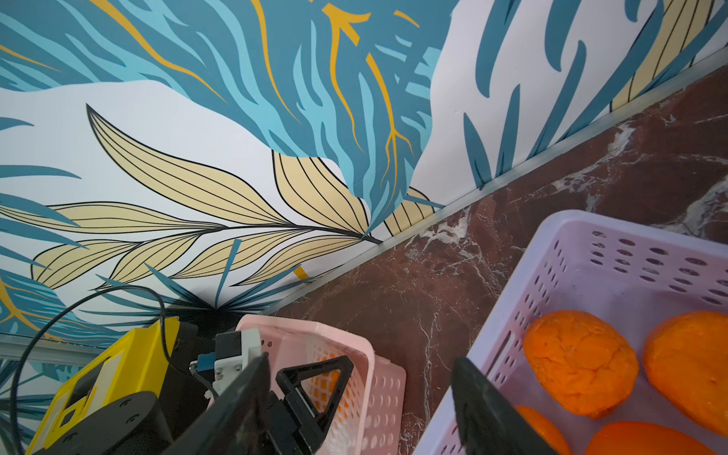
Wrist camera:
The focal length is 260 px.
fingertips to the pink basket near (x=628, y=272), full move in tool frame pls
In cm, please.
In the end effector's frame, the offset from the fingertips to the pink basket near (x=628, y=272) is 21.0 centimetres to the right, 3.2 centimetres down and 10.2 centimetres forward.
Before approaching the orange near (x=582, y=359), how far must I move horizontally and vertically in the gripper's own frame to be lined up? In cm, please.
Aligning the claw with the orange near (x=582, y=359) in the end effector's frame takes 14.4 centimetres to the right and 5.8 centimetres down.
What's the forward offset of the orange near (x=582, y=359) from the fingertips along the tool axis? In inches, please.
1.9 inches in the pointing direction.
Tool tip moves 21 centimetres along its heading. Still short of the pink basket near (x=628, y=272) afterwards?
nope
